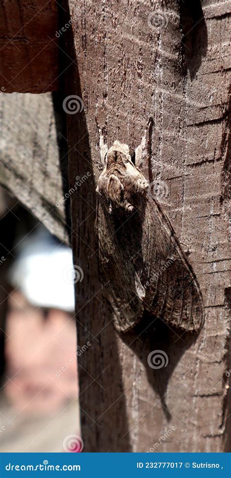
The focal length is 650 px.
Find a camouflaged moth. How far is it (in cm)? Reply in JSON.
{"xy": [141, 248], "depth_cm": 15.1}
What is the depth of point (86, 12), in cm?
14.5
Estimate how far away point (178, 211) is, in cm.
14.9
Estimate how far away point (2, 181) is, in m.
0.201
